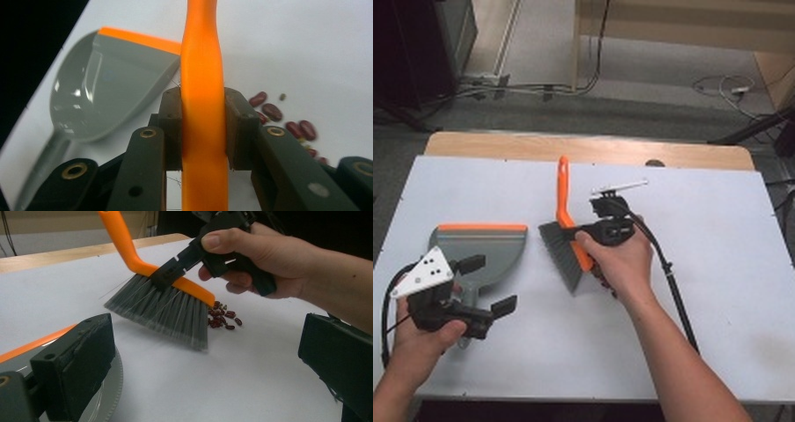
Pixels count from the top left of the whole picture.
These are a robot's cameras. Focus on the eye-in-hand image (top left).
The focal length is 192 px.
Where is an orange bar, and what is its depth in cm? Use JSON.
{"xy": [202, 109], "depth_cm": 7.8}
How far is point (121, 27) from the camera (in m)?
0.275
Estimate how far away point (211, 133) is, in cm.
8.0
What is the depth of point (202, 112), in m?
0.078
